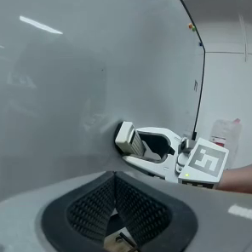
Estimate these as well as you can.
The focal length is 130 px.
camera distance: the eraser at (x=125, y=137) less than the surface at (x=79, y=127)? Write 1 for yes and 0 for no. 0
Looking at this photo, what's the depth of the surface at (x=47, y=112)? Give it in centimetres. About 17.0 cm from the camera.
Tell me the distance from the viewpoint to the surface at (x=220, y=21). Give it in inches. I'd say 46.8 in.
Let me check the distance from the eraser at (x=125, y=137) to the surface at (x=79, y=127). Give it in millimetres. Approximately 90 mm.
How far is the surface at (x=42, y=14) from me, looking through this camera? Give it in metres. The camera is 0.122 m from the surface at (x=42, y=14).
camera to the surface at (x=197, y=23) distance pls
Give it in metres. About 1.365 m.
